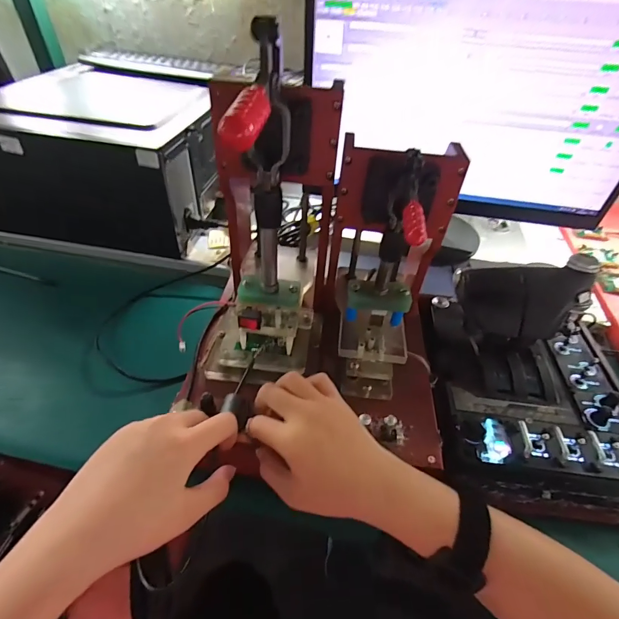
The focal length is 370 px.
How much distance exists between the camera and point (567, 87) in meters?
0.489

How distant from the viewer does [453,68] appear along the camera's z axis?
1.636 feet

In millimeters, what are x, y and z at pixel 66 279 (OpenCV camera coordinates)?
(-382, -47, 579)

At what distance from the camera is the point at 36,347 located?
47.2cm

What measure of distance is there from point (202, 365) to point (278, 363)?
0.084m

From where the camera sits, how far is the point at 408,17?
0.470 metres

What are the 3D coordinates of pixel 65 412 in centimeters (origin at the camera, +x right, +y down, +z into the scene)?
(-27.3, 11.6, 41.2)

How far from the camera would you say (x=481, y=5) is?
443 millimetres

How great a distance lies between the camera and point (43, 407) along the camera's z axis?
0.411m

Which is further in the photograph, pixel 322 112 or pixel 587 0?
pixel 587 0

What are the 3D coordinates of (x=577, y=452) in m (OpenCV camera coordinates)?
(0.252, 0.135, 0.346)

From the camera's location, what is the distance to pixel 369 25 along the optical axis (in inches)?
19.06

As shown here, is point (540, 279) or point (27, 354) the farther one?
point (27, 354)

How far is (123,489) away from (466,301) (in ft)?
1.246

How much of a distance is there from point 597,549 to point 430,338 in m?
0.256

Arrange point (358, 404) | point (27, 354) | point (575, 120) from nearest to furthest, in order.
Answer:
point (358, 404) < point (27, 354) < point (575, 120)

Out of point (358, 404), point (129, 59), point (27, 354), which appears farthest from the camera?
point (129, 59)

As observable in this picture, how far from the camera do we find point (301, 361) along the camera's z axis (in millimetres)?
377

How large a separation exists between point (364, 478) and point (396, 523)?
3.7 cm

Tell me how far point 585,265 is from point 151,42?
89.6 centimetres

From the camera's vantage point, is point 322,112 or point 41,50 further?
point 41,50

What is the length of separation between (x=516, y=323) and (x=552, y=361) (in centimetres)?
6.4

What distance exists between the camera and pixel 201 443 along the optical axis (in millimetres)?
258
